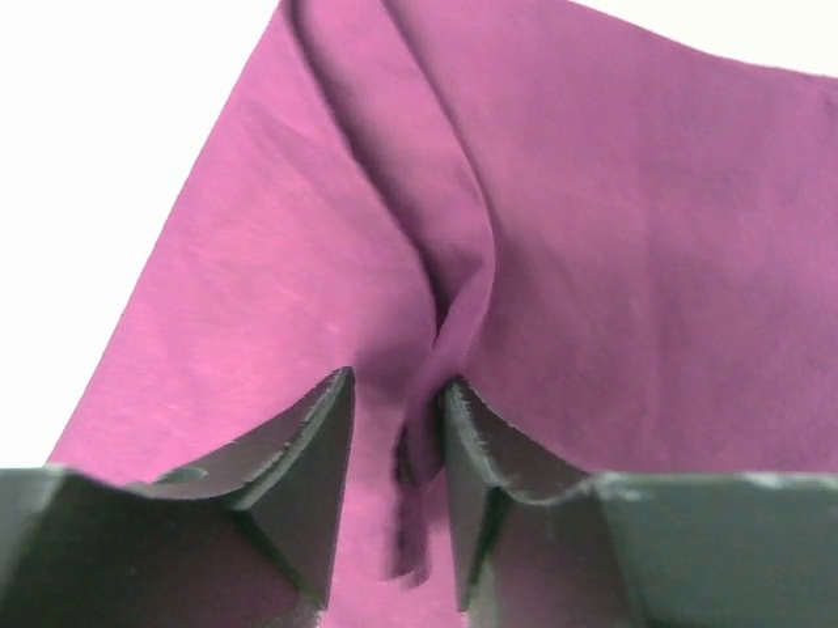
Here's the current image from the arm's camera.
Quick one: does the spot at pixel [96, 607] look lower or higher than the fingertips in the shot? lower
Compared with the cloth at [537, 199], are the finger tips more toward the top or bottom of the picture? bottom
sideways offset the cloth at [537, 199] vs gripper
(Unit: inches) right 1.5
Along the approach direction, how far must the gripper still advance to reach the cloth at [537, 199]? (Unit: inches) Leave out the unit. 1.4
